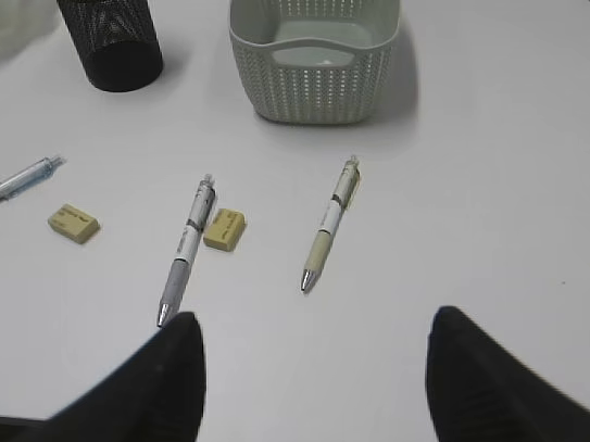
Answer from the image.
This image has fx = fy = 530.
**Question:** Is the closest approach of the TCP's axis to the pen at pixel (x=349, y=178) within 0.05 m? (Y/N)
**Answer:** N

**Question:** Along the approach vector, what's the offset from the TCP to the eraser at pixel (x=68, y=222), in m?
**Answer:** 0.290 m

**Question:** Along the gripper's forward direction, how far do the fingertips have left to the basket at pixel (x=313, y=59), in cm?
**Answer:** 38.9 cm

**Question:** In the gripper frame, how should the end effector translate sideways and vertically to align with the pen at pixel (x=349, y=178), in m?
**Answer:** Right 0.032 m / down 0.065 m

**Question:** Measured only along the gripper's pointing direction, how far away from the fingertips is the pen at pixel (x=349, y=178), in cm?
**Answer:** 32.9 cm

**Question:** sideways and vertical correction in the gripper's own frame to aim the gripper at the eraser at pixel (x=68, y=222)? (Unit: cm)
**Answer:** Left 18.8 cm / down 8.6 cm

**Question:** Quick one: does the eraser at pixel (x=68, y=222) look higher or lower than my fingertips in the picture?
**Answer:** Higher

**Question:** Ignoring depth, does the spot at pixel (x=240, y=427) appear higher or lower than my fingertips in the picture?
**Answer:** Lower

